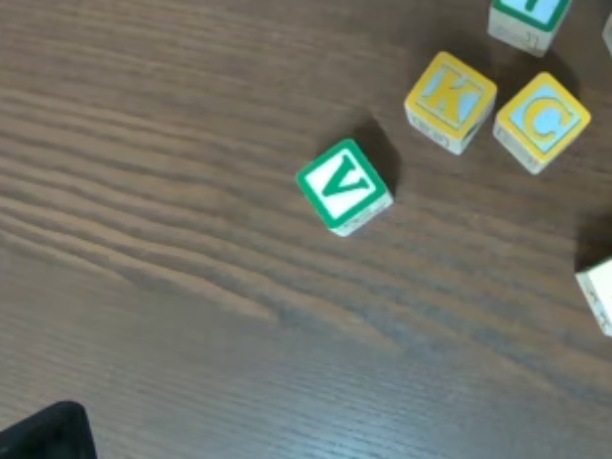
**Question:** With fingers that open to 50 mm, is the yellow cube at (x=543, y=120) too wide for the gripper to close around it?
(1) No
(2) Yes
**Answer:** 1

**Question:** The camera is staying still. Which way should the yellow cube at (x=543, y=120) move so it's centred from side to side in the photo?
(1) right
(2) left
**Answer:** 2

